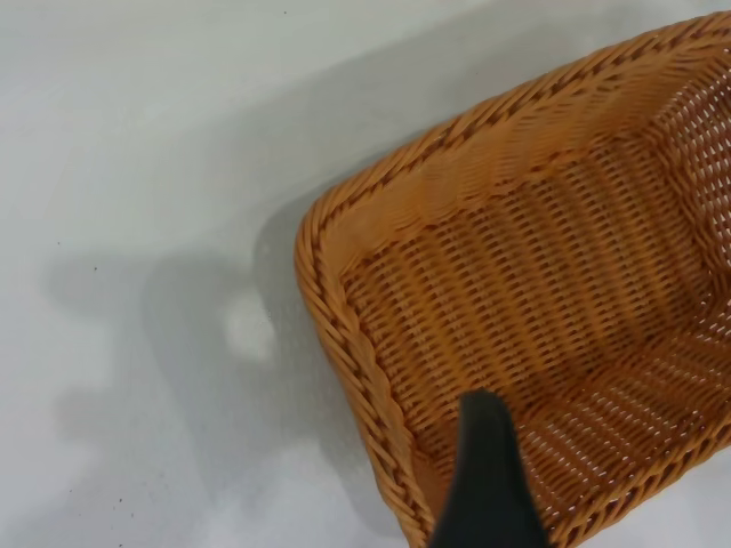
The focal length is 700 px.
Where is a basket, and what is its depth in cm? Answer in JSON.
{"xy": [533, 254], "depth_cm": 42.7}
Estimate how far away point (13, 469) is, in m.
0.356
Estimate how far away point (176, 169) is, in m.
0.385
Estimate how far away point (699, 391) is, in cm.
39.9
